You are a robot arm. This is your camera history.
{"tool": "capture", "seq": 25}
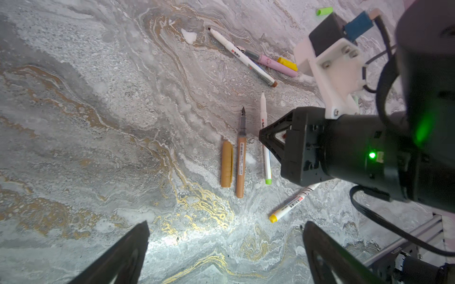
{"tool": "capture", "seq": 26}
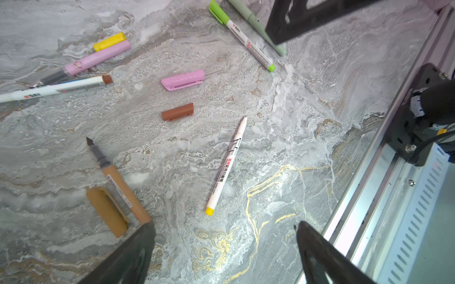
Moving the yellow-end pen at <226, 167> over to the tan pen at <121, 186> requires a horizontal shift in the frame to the left.
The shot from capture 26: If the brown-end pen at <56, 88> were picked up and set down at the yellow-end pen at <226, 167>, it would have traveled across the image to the right.
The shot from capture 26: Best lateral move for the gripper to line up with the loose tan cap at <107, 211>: left.
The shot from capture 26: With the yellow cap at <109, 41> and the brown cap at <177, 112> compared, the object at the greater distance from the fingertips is the yellow cap.
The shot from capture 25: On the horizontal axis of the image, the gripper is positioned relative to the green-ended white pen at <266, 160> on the left.
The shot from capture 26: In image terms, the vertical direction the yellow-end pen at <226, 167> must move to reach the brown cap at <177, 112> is up.
